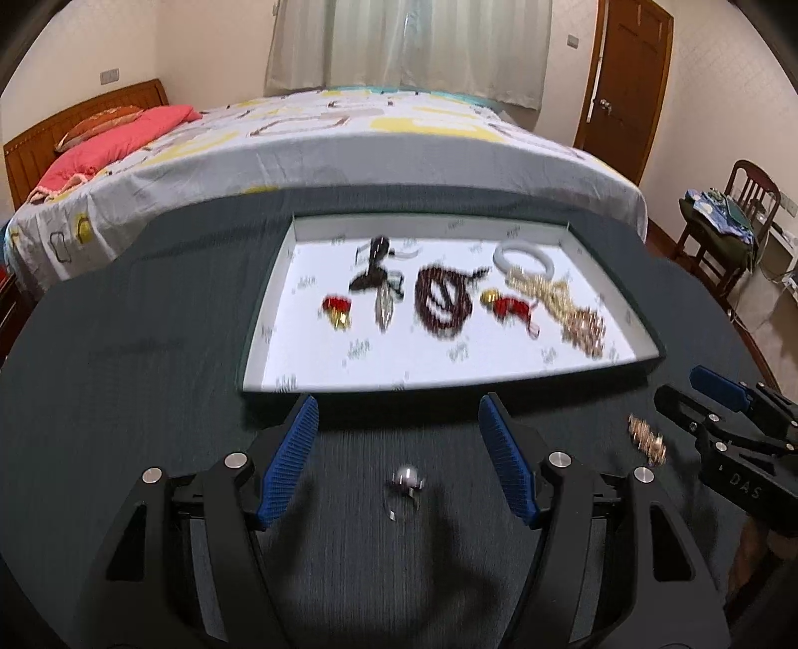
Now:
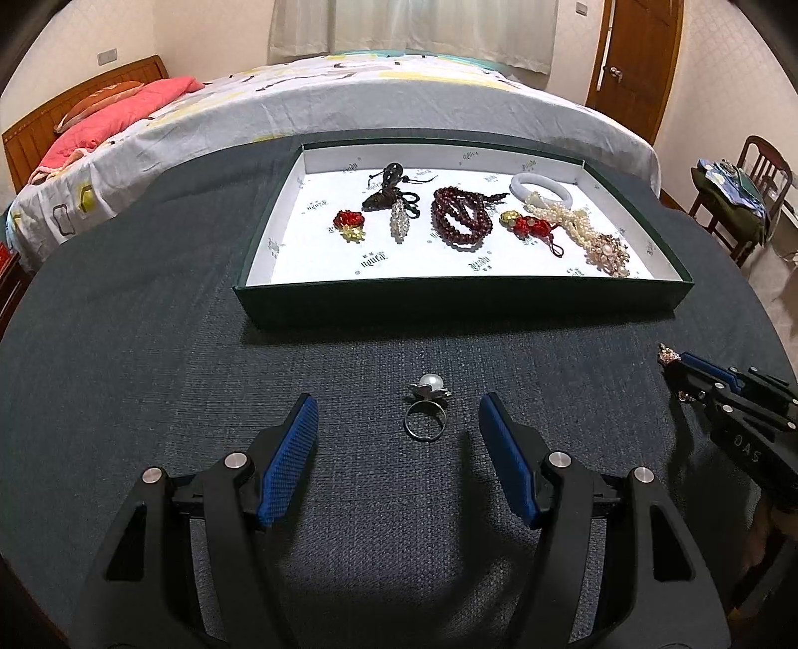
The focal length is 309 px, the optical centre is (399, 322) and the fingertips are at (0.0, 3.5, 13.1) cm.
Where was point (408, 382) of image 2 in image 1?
[388, 473]
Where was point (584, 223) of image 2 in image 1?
[563, 296]
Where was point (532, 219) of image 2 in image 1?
[511, 300]
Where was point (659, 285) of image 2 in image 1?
[630, 364]
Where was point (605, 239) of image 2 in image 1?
[583, 314]
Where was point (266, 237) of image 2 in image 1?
[260, 324]
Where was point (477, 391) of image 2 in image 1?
[448, 479]
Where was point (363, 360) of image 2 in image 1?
[349, 452]
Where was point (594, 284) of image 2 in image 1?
[562, 377]
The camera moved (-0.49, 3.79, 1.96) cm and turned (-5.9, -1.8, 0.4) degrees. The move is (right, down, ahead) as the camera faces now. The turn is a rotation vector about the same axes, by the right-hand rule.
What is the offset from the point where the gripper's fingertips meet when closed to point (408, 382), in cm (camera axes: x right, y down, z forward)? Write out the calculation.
In image 1: (388, 473)
Lens distortion: too large to triangulate
Depth ≈ 14.7 cm
Right of the camera = (x - centre x) · depth / focal length = (408 - 399) · 14.7 / 309 = 0.4 cm
Down from the camera = (y - centre y) · depth / focal length = (382 - 322) · 14.7 / 309 = 2.9 cm
From the fingertips = (right, down, depth) - fingertips = (0.4, 2.9, 14.7) - (0.0, 3.5, 13.1) = (0.4, -0.6, 1.6) cm
Would closing now pinch that exact spot? no
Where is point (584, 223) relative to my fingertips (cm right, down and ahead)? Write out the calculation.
In image 1: (563, 296)
Lens distortion: too large to triangulate
Depth ≈ 22.9 cm
Right of the camera ≈ 16.6 cm
Down from the camera ≈ -8.8 cm
From the fingertips = (right, down, depth) - fingertips = (16.6, -8.8, 22.9) - (0.0, 3.5, 13.1) = (16.6, -12.3, 9.8) cm
Would closing now pinch that exact spot? no
